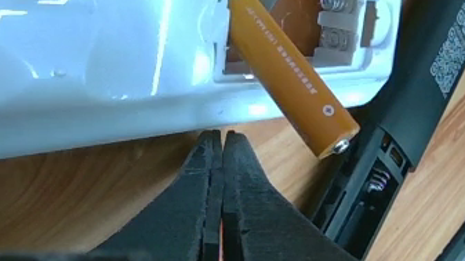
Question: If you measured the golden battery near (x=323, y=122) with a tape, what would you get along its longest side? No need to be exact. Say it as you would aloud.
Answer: Thirty-eight millimetres.

